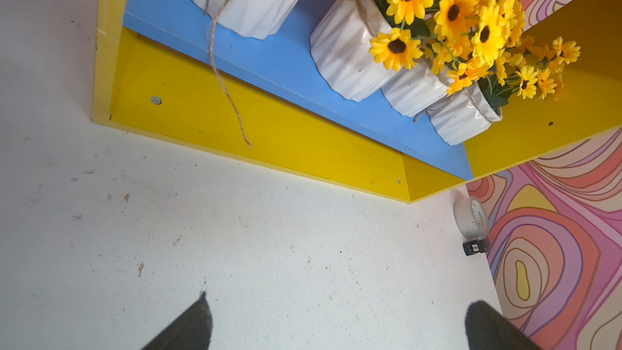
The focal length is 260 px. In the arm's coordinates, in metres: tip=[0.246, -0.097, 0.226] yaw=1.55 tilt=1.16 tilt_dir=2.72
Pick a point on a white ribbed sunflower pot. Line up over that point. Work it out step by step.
White ribbed sunflower pot: at (256, 11)
Where the gripper would land: (177, 326)
Gap right in the image ≈ -0.043 m, ignoring height (the point only appears right of the landing spot because of the viewpoint)
Gap up in the image ≈ 0.188 m
Image right, in the arm's axes = (cos(yaw), sin(yaw)) = (cos(1.55), sin(1.55)) = (0.021, 1.000)
Image up, in the arm's axes = (-sin(yaw), cos(yaw)) = (-1.000, 0.021)
Move = gap right × image right + gap up × image up = -0.043 × (0.021, 1.000) + 0.188 × (-1.000, 0.021) = (-0.189, -0.039) m
New position = tip + move = (0.246, -0.097) + (-0.189, -0.039) = (0.057, -0.136) m
Length of the move = √((-0.189)² + (-0.039)²) = 0.193 m
Lined up already (within 0.02 m)? 0.193 ≥ 0.02, so no
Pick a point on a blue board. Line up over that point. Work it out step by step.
Blue board: at (274, 63)
Where the gripper would land: (177, 326)
Gap right in the image ≈ -0.011 m, ignoring height (the point only appears right of the landing spot because of the viewpoint)
Gap up in the image ≈ 0.185 m
Image right, in the arm's axes = (cos(yaw), sin(yaw)) = (cos(1.55), sin(1.55)) = (0.021, 1.000)
Image up, in the arm's axes = (-sin(yaw), cos(yaw)) = (-1.000, 0.021)
Move = gap right × image right + gap up × image up = -0.011 × (0.021, 1.000) + 0.185 × (-1.000, 0.021) = (-0.185, -0.007) m
New position = tip + move = (0.246, -0.097) + (-0.185, -0.007) = (0.061, -0.104) m
Length of the move = √((-0.185)² + (-0.007)²) = 0.185 m
Lined up already (within 0.02 m)? 0.185 ≥ 0.02, so no
